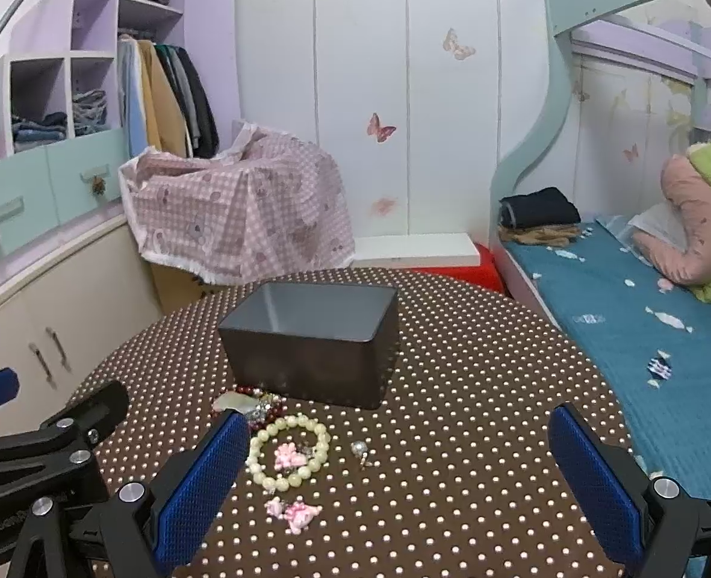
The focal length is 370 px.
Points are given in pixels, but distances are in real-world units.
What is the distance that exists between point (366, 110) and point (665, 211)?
1.328 metres

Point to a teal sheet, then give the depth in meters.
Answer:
(702, 345), 0.674 meters

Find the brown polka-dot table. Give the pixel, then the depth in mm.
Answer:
[462,513], 197 mm

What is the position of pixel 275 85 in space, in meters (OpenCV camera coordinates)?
(-0.377, -0.910, 1.472)

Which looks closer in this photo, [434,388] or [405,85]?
[434,388]

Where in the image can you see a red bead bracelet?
[248,393]

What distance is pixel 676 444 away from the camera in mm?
450

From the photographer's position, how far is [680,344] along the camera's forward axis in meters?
0.700

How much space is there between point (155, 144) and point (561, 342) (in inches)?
51.96

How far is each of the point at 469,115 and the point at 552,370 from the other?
1.452 m

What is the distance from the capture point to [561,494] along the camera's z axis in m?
0.192

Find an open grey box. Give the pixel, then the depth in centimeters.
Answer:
(314,342), 27.8 centimeters

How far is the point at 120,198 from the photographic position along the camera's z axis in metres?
1.064

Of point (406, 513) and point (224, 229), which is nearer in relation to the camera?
point (406, 513)

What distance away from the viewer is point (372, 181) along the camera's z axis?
5.361 feet

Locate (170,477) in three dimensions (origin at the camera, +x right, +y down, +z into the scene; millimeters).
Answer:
(-45, 43, 72)

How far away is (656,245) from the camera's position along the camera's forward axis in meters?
1.086

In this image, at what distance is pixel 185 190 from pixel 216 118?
0.726m

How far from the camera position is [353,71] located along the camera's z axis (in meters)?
1.426

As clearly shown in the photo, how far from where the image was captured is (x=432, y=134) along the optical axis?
151.3cm

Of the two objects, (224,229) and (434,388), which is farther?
(224,229)

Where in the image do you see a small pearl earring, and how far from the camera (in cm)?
(360, 448), 25.1 cm

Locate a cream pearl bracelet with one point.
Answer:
[288,453]
